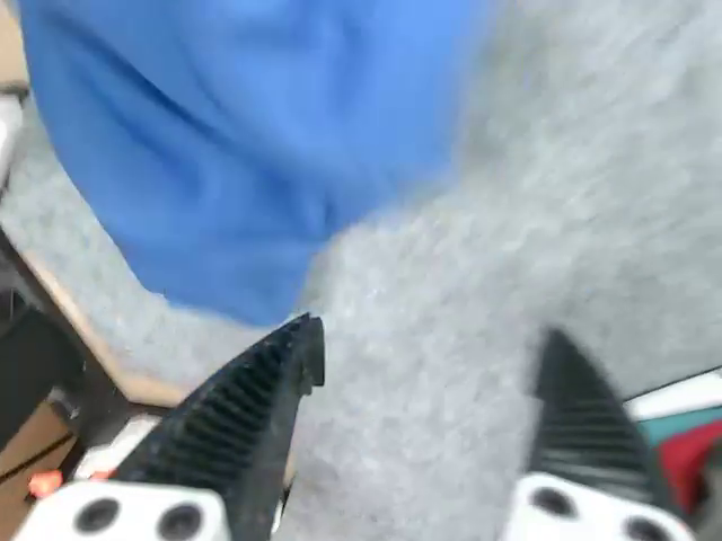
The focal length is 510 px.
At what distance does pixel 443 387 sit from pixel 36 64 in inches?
8.45

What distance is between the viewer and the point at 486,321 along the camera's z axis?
23.1 centimetres

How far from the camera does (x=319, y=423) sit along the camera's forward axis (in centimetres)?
26.7

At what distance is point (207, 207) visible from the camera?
0.196 metres

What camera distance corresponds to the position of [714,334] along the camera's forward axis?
0.229 metres

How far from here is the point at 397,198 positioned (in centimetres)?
20.5

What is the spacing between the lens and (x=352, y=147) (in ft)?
0.622

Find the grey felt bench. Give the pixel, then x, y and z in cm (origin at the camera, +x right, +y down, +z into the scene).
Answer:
[474,192], at (4.7, -2.8, 20.2)

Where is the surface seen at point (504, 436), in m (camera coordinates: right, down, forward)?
(0.077, 0.089, 0.265)

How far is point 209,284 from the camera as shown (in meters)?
0.214

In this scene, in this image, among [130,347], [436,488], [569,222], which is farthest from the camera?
[436,488]

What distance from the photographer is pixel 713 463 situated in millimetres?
210

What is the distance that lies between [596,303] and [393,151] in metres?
0.113

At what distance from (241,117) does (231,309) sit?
8.3 cm

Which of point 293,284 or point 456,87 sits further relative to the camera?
point 293,284

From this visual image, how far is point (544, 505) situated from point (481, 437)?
201 millimetres

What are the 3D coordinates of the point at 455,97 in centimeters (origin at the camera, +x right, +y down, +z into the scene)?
(3.6, -6.0, 18.5)

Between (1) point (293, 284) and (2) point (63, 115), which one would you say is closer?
(2) point (63, 115)
